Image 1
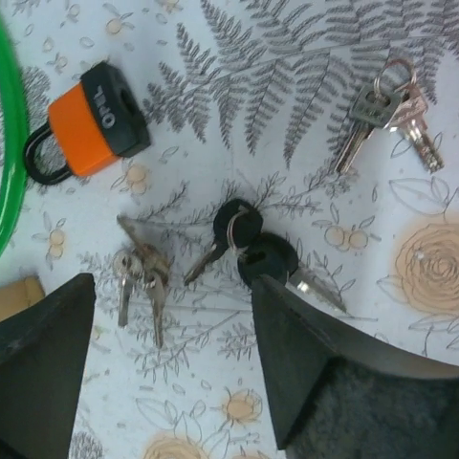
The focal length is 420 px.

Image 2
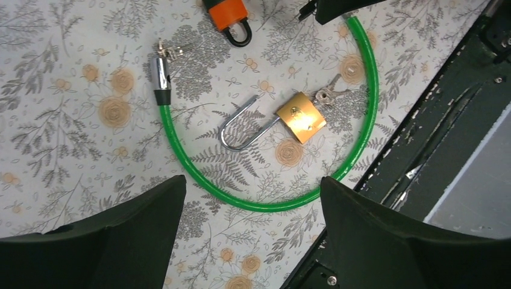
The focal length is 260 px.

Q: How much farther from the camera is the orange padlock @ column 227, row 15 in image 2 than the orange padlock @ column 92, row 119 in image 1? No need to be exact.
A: 0.11 metres
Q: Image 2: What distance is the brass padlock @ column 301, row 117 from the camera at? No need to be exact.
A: 0.35 metres
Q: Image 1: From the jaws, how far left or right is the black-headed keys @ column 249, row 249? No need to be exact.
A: 0.04 metres right
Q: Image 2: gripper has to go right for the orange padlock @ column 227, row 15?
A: nope
